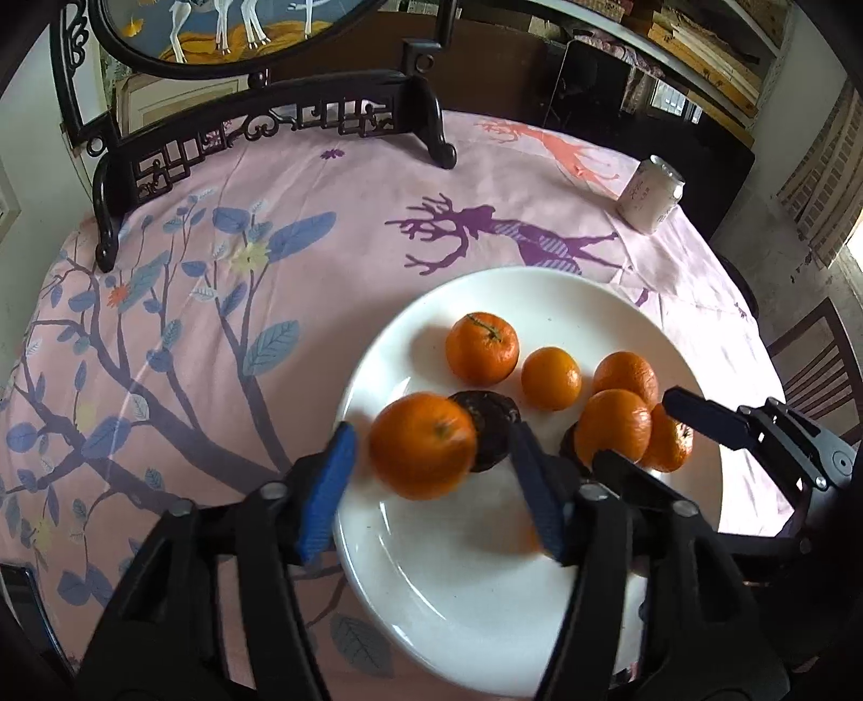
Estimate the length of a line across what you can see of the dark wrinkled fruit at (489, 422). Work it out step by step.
True span ≈ 3.6 cm
Endpoints: (480, 390), (501, 460)
Apparent span = sqrt((501 - 480)^2 + (460 - 390)^2) = 73 px
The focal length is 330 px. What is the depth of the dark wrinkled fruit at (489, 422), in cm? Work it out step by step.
Distance from the camera = focal length * true span / apparent span = 330 * 3.6 / 73 = 16.3 cm
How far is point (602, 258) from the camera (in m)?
0.28
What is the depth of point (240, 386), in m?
0.17
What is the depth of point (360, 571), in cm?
10.5
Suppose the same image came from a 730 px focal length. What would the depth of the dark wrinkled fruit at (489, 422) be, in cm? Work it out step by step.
Distance from the camera = focal length * true span / apparent span = 730 * 3.6 / 73 = 36.0 cm
